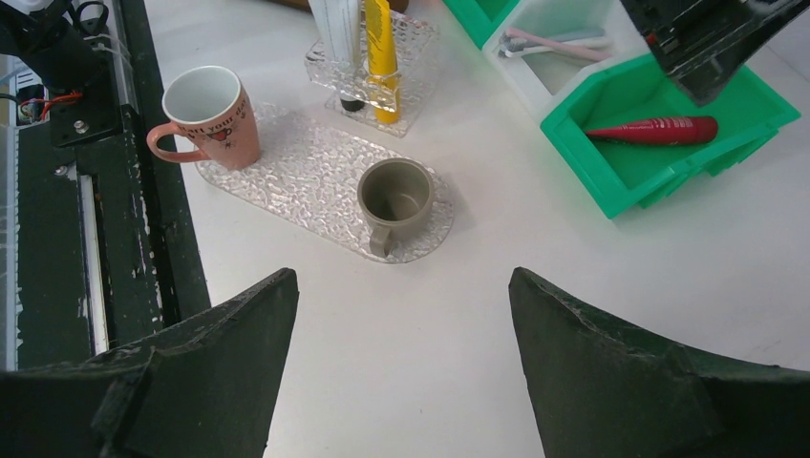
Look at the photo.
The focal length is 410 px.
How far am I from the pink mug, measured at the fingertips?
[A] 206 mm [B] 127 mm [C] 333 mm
[C] 333 mm
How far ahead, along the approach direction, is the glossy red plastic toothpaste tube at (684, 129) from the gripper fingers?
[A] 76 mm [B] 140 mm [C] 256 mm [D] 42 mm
[C] 256 mm
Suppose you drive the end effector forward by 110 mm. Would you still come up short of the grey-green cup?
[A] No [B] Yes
[B] Yes
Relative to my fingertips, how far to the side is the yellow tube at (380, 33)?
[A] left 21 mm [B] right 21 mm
[A] left 21 mm
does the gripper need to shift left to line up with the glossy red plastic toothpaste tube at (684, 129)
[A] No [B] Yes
[A] No
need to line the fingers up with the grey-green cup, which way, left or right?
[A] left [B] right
[A] left
